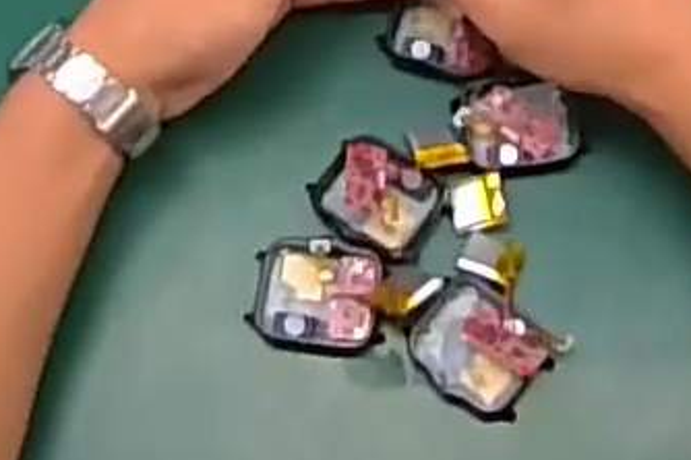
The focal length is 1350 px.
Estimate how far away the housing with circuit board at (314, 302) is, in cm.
48.9
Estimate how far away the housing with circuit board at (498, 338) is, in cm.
48.1
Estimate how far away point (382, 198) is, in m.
0.491
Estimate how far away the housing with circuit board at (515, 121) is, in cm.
50.9
